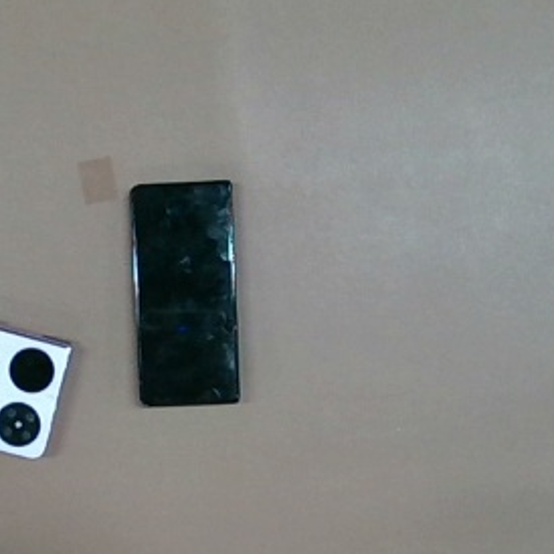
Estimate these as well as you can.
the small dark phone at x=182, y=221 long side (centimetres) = 16
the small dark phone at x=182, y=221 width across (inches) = 3
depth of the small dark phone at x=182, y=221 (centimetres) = 55
